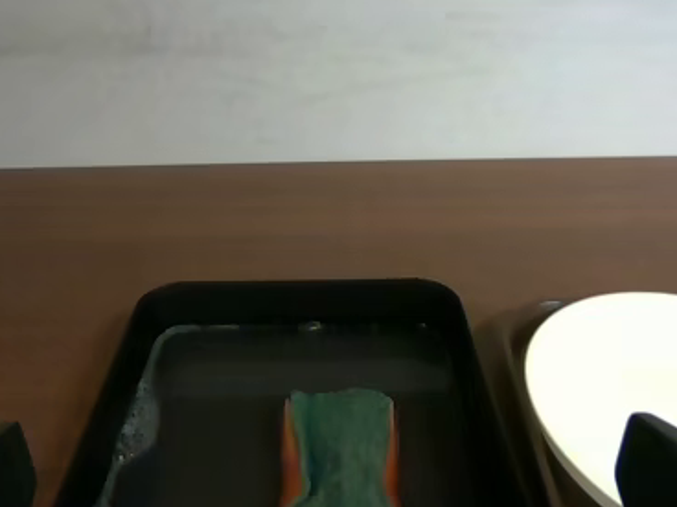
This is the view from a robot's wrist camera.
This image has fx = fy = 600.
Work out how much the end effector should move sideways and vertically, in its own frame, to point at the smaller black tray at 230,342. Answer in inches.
Left by 2.4 in; down by 5.7 in.
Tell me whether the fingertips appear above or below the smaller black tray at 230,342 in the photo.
Below.
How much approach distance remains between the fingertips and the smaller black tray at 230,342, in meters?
Approximately 0.230 m.
